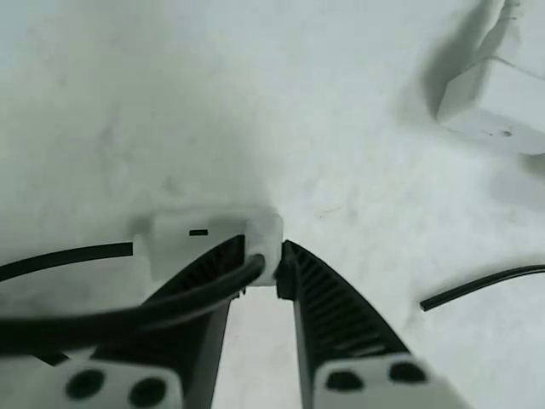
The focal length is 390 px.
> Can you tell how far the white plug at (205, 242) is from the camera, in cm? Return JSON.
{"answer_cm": 16.2}
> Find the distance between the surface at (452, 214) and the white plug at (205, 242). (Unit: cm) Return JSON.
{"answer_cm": 10.8}
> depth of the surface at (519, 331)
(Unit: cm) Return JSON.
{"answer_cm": 17.1}
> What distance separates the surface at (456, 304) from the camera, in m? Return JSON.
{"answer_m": 0.169}
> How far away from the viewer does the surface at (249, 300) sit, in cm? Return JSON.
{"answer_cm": 16.3}
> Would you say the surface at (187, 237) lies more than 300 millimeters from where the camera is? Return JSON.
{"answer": false}
